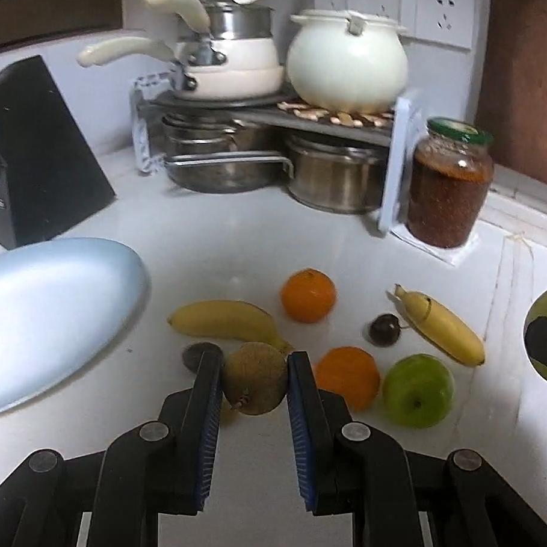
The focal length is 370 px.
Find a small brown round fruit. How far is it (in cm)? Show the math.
Location: (254, 379)
Opposite edges: (254, 416), (256, 342)
Apparent size = √((256 − 254)² + (416 − 342)²) = 74 px
True size ≈ 2.4 cm
Distance = focal length × true size / apparent size = 370 × 2.4 / 74 = 12.0 cm
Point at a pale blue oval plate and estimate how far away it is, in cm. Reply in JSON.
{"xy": [12, 327], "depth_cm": 29.7}
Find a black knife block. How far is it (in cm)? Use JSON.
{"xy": [42, 161], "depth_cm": 37.7}
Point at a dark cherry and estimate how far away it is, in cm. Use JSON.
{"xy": [383, 330], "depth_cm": 28.3}
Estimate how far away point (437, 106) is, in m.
0.46
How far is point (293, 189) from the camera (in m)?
0.51
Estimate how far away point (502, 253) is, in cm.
41.2
